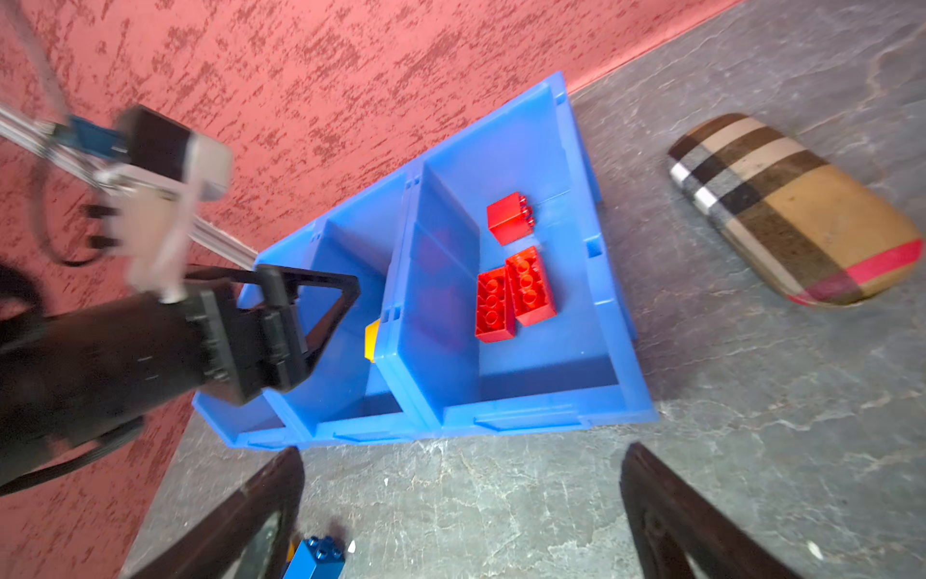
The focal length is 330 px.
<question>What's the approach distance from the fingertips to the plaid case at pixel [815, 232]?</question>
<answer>The approach-axis offset between the TCP and the plaid case at pixel [815, 232] is 11.5 cm.</answer>
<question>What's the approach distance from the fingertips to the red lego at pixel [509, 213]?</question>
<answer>The approach-axis offset between the TCP and the red lego at pixel [509, 213] is 26.6 cm.</answer>
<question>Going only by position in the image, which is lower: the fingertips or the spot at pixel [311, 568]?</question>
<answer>The spot at pixel [311, 568] is lower in the image.</answer>
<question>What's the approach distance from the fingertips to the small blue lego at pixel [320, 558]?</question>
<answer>The approach-axis offset between the TCP and the small blue lego at pixel [320, 558] is 9.1 cm.</answer>
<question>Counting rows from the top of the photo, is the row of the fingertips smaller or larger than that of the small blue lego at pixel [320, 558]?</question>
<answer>The row number is smaller for the fingertips.</answer>
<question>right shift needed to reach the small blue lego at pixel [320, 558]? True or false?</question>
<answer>false</answer>
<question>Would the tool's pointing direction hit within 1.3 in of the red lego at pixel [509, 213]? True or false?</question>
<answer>false</answer>
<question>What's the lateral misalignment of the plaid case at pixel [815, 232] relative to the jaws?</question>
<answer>The TCP must translate sideways to align with the plaid case at pixel [815, 232], by 20.9 cm right.</answer>
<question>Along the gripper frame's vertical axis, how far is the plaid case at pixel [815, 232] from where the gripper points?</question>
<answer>The up/down offset of the plaid case at pixel [815, 232] from the tool axis, in the gripper's frame, is 2.7 cm up.</answer>
